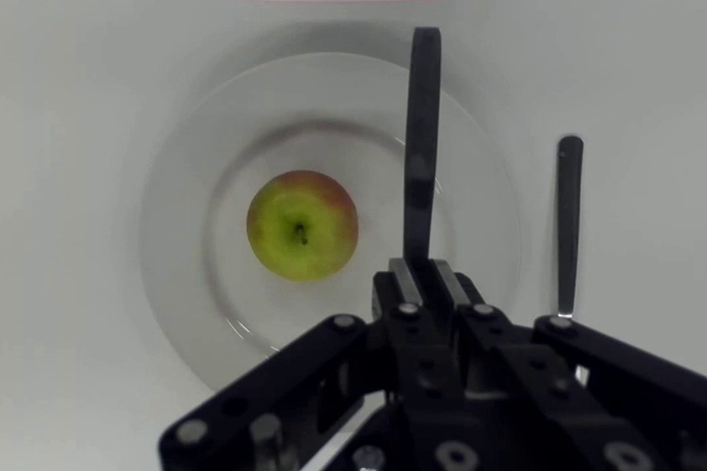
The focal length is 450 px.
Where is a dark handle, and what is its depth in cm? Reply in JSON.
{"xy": [421, 124], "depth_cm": 16.3}
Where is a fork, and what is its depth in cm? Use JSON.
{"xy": [568, 222], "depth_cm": 30.4}
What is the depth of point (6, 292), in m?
0.350
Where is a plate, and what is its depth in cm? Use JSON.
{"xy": [181, 229], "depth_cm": 31.1}
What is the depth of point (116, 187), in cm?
33.3
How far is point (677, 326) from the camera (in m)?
0.311
